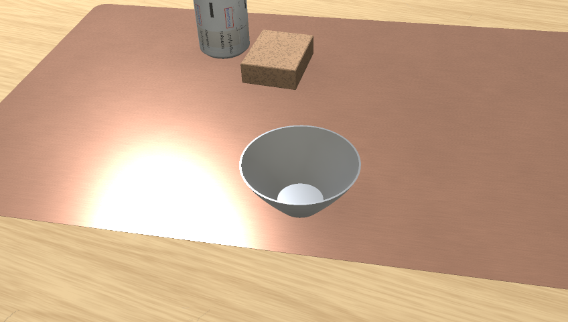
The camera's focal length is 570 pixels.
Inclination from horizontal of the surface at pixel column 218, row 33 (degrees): 90
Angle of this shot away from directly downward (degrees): 49
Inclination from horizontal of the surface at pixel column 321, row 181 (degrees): 53
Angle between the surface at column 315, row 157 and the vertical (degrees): 35
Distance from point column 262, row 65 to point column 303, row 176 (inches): 6
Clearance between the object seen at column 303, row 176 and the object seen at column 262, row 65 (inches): 4
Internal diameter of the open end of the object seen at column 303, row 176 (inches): 3
